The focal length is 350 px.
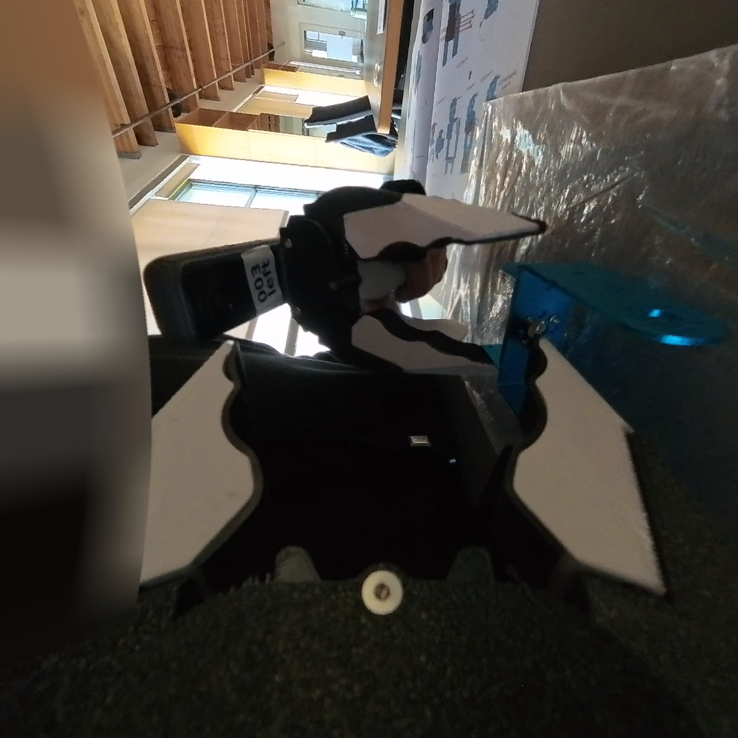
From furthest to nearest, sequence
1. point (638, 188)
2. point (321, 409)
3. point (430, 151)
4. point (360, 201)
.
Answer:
1. point (430, 151)
2. point (321, 409)
3. point (360, 201)
4. point (638, 188)

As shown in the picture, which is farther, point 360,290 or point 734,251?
point 360,290

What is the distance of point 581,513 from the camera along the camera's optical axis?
65 millimetres

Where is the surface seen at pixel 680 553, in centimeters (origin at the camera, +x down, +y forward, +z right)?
(3.1, 5.8, 5.3)

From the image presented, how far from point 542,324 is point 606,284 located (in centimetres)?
3.2

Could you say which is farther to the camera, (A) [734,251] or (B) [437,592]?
(A) [734,251]

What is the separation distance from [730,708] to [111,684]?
77mm

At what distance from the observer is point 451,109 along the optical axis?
307 mm

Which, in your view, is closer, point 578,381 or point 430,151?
point 578,381

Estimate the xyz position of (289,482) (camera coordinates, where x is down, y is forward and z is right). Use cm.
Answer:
(7.9, 25.0, -5.5)

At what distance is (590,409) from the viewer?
8.9cm

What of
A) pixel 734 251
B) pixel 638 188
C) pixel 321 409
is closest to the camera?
pixel 734 251

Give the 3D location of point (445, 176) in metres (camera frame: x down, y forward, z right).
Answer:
(-0.179, 0.323, 0.072)

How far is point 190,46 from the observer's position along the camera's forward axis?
4.842m

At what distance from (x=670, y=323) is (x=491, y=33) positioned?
0.264 meters

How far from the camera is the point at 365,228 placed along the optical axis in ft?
0.607

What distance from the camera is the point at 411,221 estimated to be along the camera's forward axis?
0.165 meters

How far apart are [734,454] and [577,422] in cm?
3.9

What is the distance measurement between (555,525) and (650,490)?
0.023 meters

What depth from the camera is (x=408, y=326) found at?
0.669 ft

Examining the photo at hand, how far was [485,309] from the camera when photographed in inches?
9.08

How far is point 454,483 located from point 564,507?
214 millimetres

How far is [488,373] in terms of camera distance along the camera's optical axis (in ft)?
0.564
